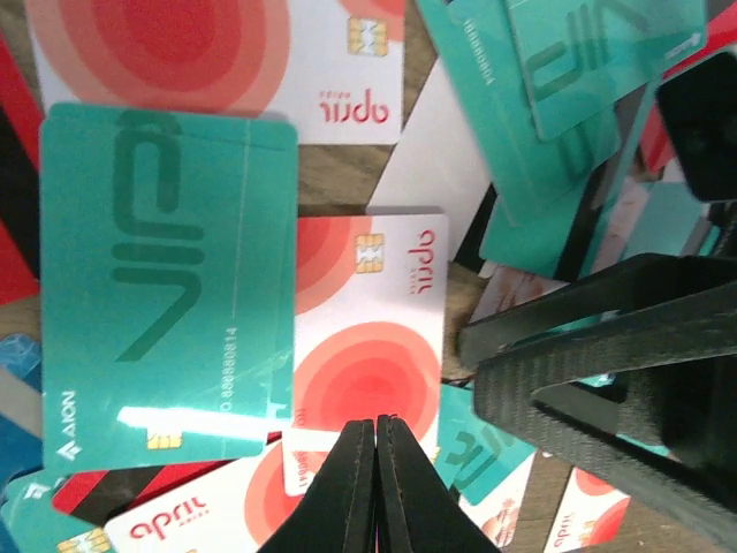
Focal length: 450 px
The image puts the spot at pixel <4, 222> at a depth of 9.7 centimeters.
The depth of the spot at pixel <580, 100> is 15.1 centimeters.
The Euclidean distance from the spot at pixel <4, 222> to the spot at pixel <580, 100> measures 16.7 centimeters.
